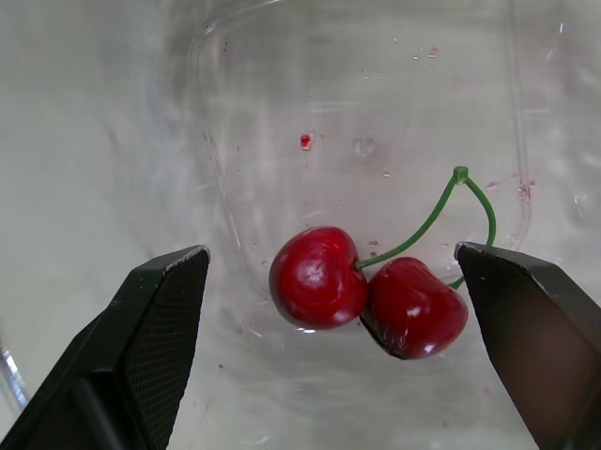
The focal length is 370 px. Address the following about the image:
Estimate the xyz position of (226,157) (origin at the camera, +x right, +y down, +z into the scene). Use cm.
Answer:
(-2.7, -2.5, 13.2)

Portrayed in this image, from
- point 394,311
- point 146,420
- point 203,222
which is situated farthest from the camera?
point 203,222

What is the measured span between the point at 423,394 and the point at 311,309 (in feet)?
0.209

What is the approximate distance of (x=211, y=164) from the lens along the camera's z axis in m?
0.131

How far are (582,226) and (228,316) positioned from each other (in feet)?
0.411

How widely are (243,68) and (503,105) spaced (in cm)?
8.5

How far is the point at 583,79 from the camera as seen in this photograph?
11.5 cm

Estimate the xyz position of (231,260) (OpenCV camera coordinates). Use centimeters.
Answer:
(-2.6, 1.2, 13.4)

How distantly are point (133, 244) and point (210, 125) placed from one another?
2.04 inches

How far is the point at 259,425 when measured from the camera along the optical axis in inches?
5.76

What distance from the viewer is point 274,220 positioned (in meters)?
0.132

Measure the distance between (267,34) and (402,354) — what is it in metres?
0.108

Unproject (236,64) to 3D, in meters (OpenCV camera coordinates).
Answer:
(-0.022, -0.054, 0.123)

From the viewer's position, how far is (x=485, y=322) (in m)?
0.088

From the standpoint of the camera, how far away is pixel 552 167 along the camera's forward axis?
0.119 meters

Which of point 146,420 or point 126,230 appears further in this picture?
point 126,230

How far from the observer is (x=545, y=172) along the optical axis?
0.391 feet

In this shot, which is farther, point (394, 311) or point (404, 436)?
point (404, 436)

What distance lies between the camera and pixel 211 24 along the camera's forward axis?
0.394 feet

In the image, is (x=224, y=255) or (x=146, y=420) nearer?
(x=146, y=420)

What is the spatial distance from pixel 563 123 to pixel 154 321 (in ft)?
0.432

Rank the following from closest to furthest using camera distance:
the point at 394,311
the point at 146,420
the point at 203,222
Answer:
the point at 146,420, the point at 394,311, the point at 203,222

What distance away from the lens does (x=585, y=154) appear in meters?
0.119
